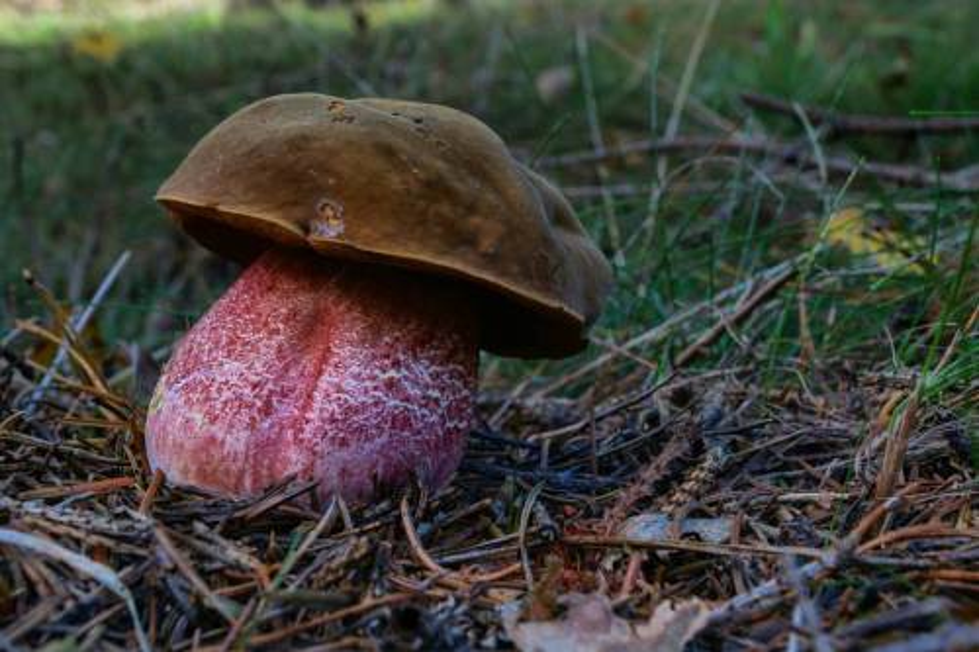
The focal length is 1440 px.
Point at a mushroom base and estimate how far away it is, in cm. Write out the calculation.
Pixel: (320, 382)
Edge pixels: (147, 418), (476, 351)
Size in the image = sqrt((476 - 147)^2 + (418 - 351)^2) = 336 px
Actual size ≈ 8.4 cm
Depth = focal length * actual size / size in the image = 1440 * 8.4 / 336 = 36.0 cm
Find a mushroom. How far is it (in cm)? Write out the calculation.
Pixel: (359, 294)
Edge pixels: (155, 466), (515, 161)
Size in the image = sqrt((515 - 155)^2 + (466 - 161)^2) = 472 px
Actual size ≈ 11.6 cm
Depth = focal length * actual size / size in the image = 1440 * 11.6 / 472 = 35.4 cm
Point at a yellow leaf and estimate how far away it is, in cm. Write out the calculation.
Pixel: (874, 239)
Edge pixels: (829, 222), (932, 261)
Size in the image = sqrt((932 - 829)^2 + (261 - 222)^2) = 110 px
Actual size ≈ 3.9 cm
Depth = focal length * actual size / size in the image = 1440 * 3.9 / 110 = 51.1 cm
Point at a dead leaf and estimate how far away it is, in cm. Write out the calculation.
Pixel: (609, 627)
Edge pixels: (508, 633), (705, 623)
Size in the image = sqrt((705 - 508)^2 + (633 - 623)^2) = 197 px
Actual size ≈ 4.0 cm
Depth = focal length * actual size / size in the image = 1440 * 4.0 / 197 = 29.2 cm
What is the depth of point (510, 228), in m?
0.337
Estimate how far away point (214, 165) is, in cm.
34.2
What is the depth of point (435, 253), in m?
0.324
